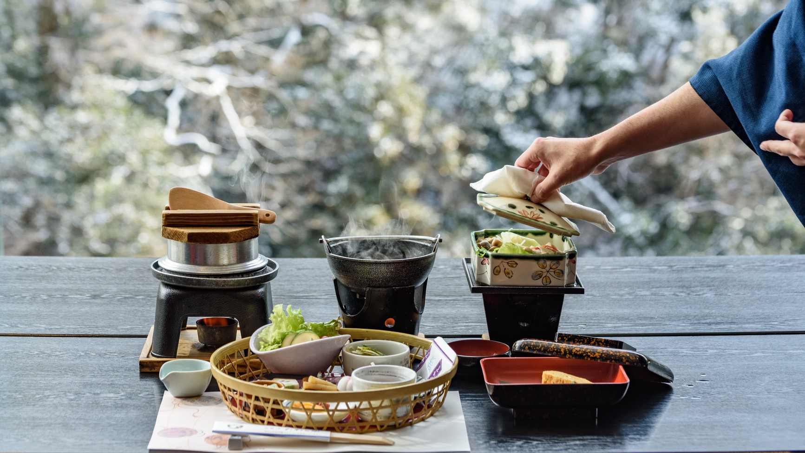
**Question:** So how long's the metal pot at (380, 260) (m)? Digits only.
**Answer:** 0.16

